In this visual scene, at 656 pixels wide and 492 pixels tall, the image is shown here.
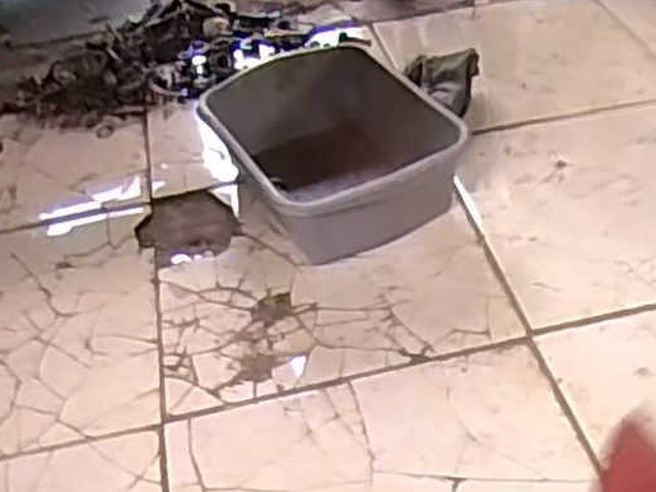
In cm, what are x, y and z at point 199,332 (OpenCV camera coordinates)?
(-14.8, 9.9, 105.6)

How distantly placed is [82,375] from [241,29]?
0.773 metres

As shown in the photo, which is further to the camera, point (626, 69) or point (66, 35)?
point (66, 35)

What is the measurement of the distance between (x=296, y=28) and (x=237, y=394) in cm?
80.1

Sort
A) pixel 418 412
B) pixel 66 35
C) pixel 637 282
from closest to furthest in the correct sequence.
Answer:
pixel 418 412 < pixel 637 282 < pixel 66 35

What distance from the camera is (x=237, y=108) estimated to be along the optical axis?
1232 millimetres

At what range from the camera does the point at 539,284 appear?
103.6 centimetres

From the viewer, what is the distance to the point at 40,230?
1.232 m

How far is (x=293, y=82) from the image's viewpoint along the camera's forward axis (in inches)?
49.56

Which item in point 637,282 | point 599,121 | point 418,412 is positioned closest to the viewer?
point 418,412

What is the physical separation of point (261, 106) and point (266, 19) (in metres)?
0.419

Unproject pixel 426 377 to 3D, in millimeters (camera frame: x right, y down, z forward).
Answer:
(103, 139, 953)

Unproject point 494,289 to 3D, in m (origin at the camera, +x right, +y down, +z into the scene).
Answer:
(0.192, 0.051, 1.040)

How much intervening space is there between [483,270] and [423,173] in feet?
0.449

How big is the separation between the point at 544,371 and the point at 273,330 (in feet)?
1.013

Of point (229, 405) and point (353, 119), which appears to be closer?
point (229, 405)

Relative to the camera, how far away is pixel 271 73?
1248 mm

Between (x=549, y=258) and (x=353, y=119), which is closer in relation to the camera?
(x=549, y=258)

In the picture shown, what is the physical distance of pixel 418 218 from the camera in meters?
1.064

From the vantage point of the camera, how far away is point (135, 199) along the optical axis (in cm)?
127.0

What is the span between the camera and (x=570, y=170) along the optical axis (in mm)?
1192

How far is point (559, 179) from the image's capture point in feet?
3.872

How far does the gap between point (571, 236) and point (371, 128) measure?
0.340 metres
